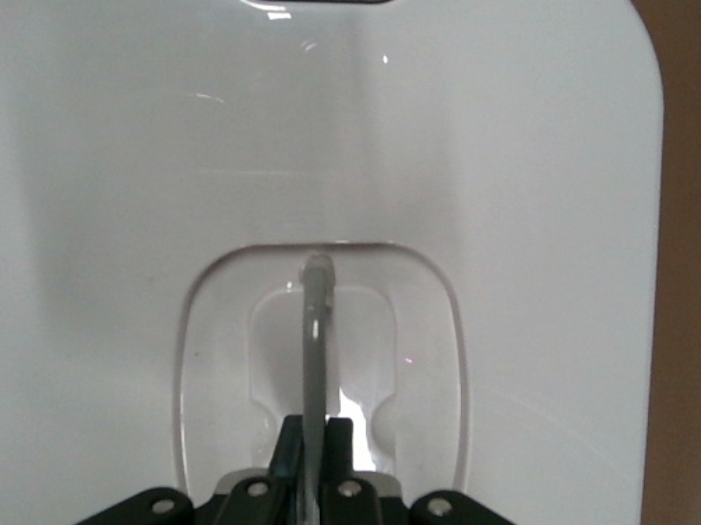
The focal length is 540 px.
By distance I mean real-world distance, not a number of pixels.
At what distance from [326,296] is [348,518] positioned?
7.0cm

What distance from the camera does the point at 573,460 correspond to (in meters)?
0.177

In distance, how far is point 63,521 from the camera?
17.4 centimetres

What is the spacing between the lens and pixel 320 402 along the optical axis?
151mm

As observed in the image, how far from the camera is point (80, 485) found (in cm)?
17.2

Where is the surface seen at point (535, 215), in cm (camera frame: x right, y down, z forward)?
(5.7, -1.4, 16.7)

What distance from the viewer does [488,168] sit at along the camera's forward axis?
16.5cm

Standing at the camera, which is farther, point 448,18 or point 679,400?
point 679,400

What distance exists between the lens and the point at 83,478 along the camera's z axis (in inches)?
6.77

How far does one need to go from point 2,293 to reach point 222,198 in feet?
0.237

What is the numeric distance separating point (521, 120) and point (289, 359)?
10.3 centimetres

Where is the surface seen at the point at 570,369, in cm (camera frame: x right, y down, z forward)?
(7.1, 3.4, 17.3)

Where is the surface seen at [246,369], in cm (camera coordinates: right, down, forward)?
(-3.3, 3.4, 17.3)

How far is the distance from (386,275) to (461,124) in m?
0.051

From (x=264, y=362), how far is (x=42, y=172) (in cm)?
8.8

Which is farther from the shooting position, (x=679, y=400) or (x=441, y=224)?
(x=679, y=400)

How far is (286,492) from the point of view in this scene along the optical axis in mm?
120

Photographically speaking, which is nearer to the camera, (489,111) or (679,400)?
(489,111)

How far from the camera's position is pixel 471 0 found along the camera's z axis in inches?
6.25

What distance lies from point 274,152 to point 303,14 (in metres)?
0.041

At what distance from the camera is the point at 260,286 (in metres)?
0.170
